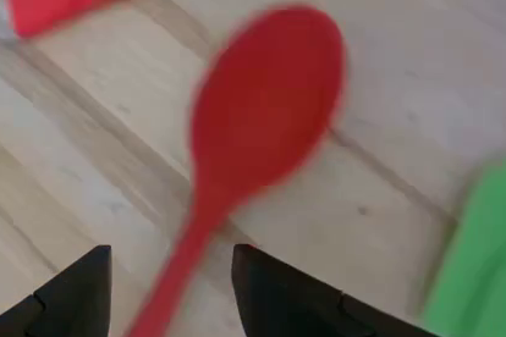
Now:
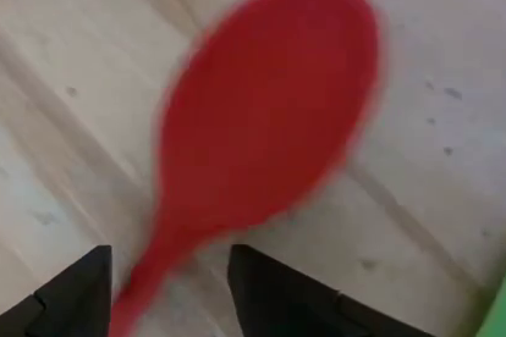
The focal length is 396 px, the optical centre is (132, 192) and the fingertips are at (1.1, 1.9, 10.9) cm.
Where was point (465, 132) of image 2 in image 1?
[423, 101]
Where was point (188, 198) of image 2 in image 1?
[218, 177]
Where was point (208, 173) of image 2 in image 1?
[230, 155]
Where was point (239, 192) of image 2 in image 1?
[255, 165]
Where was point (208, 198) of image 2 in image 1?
[232, 173]
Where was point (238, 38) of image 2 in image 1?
[241, 55]
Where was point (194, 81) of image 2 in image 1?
[211, 92]
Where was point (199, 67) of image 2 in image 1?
[213, 82]
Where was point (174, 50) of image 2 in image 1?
[195, 70]
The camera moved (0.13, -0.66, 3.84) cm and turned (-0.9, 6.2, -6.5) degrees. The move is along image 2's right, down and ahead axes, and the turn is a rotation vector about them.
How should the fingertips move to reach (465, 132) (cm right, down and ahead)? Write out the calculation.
Match in image 1: (423, 101)
Lens distortion: small
With the camera's turn undone = (423, 101) rotated by (0.9, -6.2, 6.5) degrees = (370, 130)
Disparity in x = 370 - 465 = -95 px
Pixels from centre = 370 - 132 = 238 px
Depth = (focal length * move right - pixels from centre * move ahead) / disparity = (396 * 0.13 - 238 * 3.84) / (-95) = (51.48 - 913.92) / (-95) = -862.44 / (-95) = 9.1 cm
Right of the camera = (x - centre x) * depth / focal length = (465 - 132) * 9.1 / 396 = 7.7 cm
Down from the camera = (y - centre y) * depth / focal length = (132 - 192) * 9.1 / 396 = -1.4 cm
From the fingertips = (right, down, depth) - fingertips = (7.7, -1.4, 9.1) - (1.1, 1.9, 10.9) = (6.6, -3.3, -1.8) cm
Is that point where the fingertips would close? no
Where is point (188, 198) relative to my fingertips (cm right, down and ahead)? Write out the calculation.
Match in image 1: (218, 177)
Lens distortion: small
With the camera's turn undone = (218, 177) rotated by (0.9, -6.2, 6.5) degrees = (176, 178)
Disparity in y = 178 - 198 = -20 px
Pixels from centre = 178 - 192 = -14 px
Depth = (focal length * move down - pixels from centre * move ahead) / disparity = (396 * (-0.66) - (-14) * 3.84) / (-20) = (-261.36 - (-53.76)) / (-20) = -207.6 / (-20) = 10.4 cm
Right of the camera = (x - centre x) * depth / focal length = (188 - 132) * 10.4 / 396 = 1.5 cm
Down from the camera = (y - centre y) * depth / focal length = (198 - 192) * 10.4 / 396 = 0.2 cm
From the fingertips = (right, down, depth) - fingertips = (1.5, 0.2, 10.4) - (1.1, 1.9, 10.9) = (0.4, -1.7, -0.5) cm
Is that point where the fingertips would close? maybe
